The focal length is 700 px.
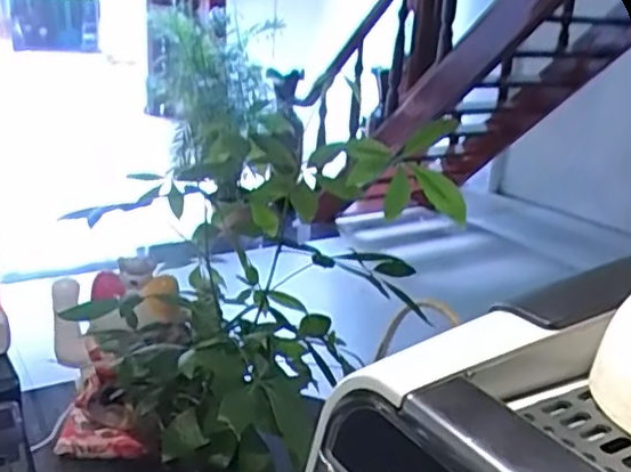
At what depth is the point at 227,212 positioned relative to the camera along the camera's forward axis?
86.4 centimetres

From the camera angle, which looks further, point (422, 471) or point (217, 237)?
point (217, 237)

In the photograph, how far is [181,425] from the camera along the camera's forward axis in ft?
2.327

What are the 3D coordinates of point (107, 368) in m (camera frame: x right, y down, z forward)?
(-0.294, 0.188, 0.984)

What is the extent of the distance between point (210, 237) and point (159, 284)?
0.105 metres

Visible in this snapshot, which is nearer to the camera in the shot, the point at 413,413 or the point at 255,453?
the point at 413,413

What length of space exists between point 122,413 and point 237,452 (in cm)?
33.5

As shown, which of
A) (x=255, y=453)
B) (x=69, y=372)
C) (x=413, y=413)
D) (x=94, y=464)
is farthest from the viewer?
(x=69, y=372)

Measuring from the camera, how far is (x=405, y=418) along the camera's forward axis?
9.49 inches

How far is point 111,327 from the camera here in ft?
2.853

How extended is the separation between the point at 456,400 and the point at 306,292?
0.560m

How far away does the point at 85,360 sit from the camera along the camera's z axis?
0.974 metres

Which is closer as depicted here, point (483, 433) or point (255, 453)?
point (483, 433)

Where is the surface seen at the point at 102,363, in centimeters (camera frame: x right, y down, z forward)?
(-30.1, 17.9, 98.0)

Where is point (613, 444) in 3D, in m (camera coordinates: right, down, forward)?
(0.101, 0.070, 0.237)

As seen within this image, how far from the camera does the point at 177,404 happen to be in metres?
0.776

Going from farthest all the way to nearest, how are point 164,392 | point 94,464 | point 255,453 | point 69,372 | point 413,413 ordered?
point 69,372 → point 94,464 → point 164,392 → point 255,453 → point 413,413

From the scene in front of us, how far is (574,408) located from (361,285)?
22.91 inches

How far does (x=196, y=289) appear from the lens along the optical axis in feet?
2.901

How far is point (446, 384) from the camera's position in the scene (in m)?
0.245

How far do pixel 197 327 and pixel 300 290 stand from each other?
0.130 meters

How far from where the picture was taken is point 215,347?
737 millimetres

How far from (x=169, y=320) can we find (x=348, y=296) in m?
0.245
